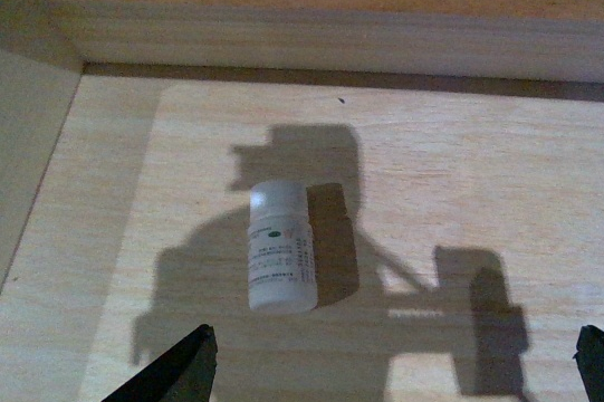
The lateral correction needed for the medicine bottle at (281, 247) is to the left.
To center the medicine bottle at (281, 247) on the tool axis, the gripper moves 1.6 inches left and 1.0 inches down.
